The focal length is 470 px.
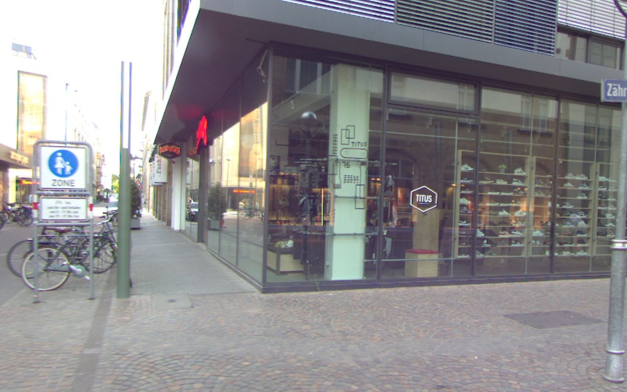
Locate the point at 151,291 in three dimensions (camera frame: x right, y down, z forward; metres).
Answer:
(-2.44, 1.38, 7.14)

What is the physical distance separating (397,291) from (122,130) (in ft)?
16.0

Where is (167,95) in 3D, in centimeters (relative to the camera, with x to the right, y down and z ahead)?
(-372, -246, 1222)

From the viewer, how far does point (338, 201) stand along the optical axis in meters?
8.32

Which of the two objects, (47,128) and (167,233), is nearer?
(167,233)

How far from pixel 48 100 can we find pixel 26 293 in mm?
65280

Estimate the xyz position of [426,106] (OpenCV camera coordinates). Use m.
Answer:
(2.05, -1.55, 8.47)

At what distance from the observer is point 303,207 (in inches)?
329

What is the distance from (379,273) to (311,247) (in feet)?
4.24

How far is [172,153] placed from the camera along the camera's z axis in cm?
1971

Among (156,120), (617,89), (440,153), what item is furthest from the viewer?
(440,153)

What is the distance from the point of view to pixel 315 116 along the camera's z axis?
1293 centimetres

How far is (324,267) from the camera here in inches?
331

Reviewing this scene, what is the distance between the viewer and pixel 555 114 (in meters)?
9.59

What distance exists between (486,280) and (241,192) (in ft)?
16.2

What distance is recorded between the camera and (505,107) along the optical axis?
9.71 metres

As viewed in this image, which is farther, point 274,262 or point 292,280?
point 274,262

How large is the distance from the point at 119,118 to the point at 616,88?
6126 millimetres

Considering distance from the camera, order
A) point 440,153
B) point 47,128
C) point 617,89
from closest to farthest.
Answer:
point 617,89 < point 440,153 < point 47,128

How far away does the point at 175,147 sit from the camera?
19763 millimetres

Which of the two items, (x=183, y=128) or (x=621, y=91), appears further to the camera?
(x=183, y=128)

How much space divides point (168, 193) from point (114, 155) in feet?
62.1

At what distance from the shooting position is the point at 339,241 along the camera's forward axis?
8.41m
